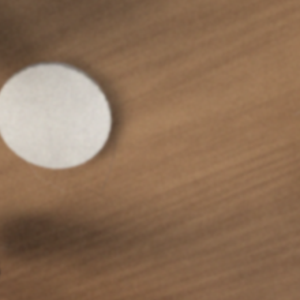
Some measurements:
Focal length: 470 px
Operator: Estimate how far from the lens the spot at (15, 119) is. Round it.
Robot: I'd estimate 4in.
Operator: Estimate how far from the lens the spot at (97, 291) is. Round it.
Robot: I'd estimate 5in.
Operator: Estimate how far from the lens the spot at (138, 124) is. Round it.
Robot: I'd estimate 4in.
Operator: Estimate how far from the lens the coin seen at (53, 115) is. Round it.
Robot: I'd estimate 4in.
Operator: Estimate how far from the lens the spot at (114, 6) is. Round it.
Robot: I'd estimate 3in.
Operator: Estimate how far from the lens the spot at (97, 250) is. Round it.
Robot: I'd estimate 4in.
